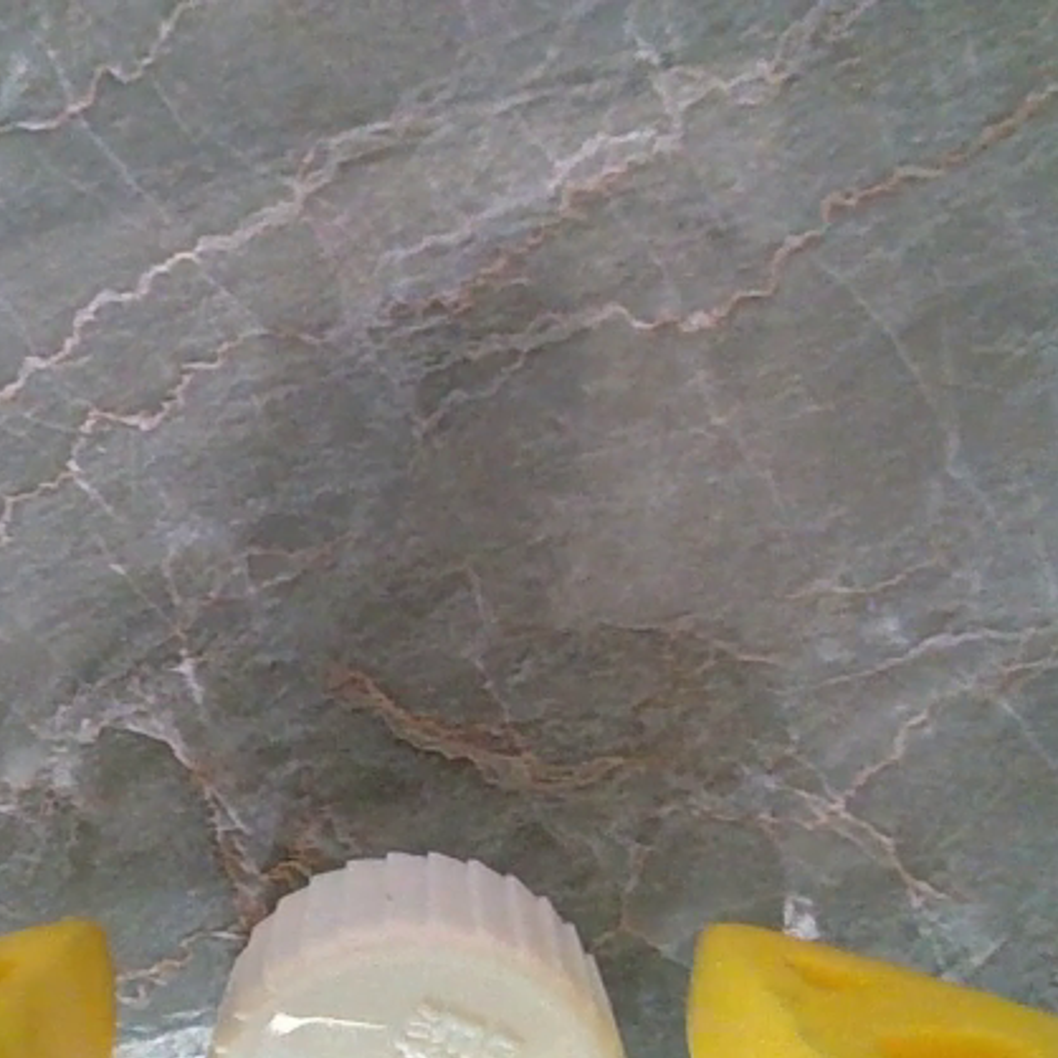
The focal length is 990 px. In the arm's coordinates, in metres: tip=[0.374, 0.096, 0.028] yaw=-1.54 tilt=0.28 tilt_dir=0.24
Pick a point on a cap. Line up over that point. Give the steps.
Cap: pixel (416, 1013)
Spot straight below the gripper: (404, 971)
Gap right in the image ≈ 0.002 m
Gap up in the image ≈ -0.002 m
Image right, in the arm's axes = (cos(yaw), sin(yaw)) = (cos(-1.54), sin(-1.54)) = (0.031, -1.000)
Image up, in the arm's axes = (-sin(yaw), cos(yaw)) = (1.000, 0.031)
Move = gap right × image right + gap up × image up = 0.002 × (0.031, -1.000) + (-0.002) × (1.000, 0.031) = (-0.002, -0.002) m
New position = tip + move = (0.374, 0.096) + (-0.002, -0.002) = (0.372, 0.094) m
Distance to move = √((-0.002)² + (-0.002)²) = 0.003 m
Lined up before the move (within 0.02 m)? 0.003 < 0.02, so yes
